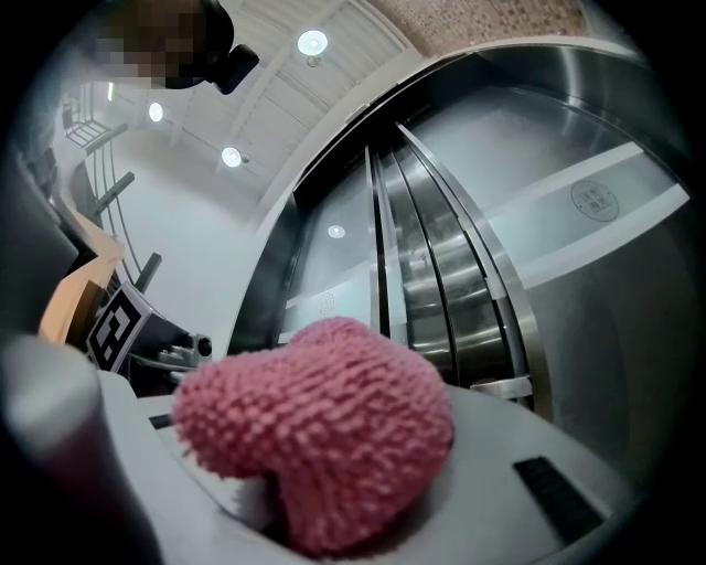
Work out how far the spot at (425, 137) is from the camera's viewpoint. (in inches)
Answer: 26.6 inches
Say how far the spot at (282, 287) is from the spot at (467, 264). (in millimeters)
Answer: 1023 millimeters
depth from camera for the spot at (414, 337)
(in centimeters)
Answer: 34.1 centimeters
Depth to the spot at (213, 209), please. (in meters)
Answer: 3.393 meters
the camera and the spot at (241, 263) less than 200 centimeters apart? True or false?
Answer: False
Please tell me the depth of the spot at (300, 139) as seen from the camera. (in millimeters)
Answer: 3297 millimeters
